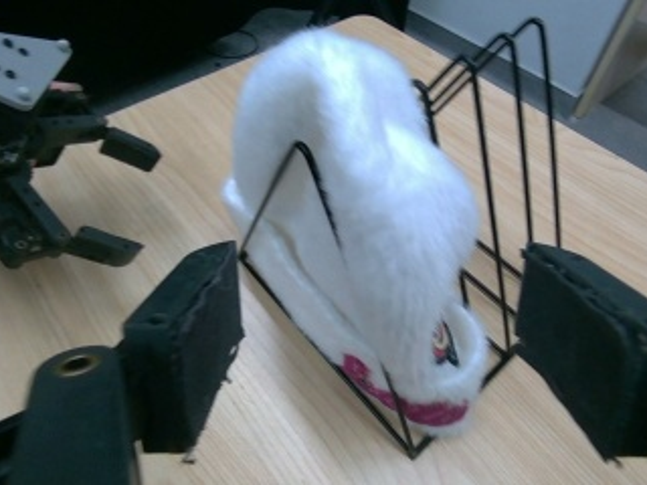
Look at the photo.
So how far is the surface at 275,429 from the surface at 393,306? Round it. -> 6 inches
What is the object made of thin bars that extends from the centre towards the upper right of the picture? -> A black wire rack
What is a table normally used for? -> A table is normally used to provide a flat surface for placing objects or working.
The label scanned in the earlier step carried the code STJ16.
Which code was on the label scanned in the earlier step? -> STJ16
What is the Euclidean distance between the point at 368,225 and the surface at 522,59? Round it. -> 61 inches
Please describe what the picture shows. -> A white fluffy item with a dark pink patch is held in a black wire rack on a light wooden table, with dark gripper fingers on either side and part of another robotic gripper at the left.
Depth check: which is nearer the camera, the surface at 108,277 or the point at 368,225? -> the point at 368,225
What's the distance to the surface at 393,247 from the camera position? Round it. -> 5 inches
